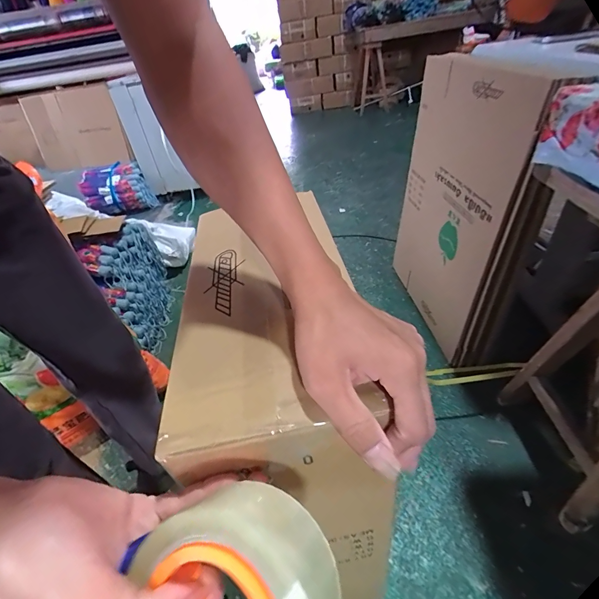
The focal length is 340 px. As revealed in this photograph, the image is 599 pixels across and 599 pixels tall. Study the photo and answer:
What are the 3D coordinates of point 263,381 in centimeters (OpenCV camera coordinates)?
(-2.8, 6.3, 26.2)

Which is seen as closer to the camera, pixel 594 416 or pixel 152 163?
pixel 594 416

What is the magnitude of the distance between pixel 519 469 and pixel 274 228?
875 mm

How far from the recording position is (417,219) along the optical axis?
1.182 m

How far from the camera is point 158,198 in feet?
7.422

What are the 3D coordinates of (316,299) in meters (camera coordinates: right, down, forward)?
(0.012, 0.000, 0.245)

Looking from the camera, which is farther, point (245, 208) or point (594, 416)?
point (594, 416)

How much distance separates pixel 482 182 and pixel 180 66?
74.7 centimetres

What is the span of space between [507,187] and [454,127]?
0.324 meters

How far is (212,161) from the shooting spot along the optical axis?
0.271 meters

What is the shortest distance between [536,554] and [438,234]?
78.2 cm

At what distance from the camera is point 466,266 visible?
3.087 ft

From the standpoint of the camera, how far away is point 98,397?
0.548 metres

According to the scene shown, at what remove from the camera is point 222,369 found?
28.2 cm

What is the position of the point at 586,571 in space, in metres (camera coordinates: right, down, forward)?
(0.522, 0.495, 0.631)

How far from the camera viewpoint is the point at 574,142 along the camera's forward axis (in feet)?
1.497

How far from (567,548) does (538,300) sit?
88.0cm

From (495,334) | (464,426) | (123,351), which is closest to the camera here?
(123,351)

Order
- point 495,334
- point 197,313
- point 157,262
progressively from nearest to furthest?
point 197,313 → point 495,334 → point 157,262

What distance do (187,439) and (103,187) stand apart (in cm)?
230.4

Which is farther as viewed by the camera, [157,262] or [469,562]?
[157,262]

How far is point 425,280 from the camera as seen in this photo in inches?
46.98

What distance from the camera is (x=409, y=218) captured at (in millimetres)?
1244
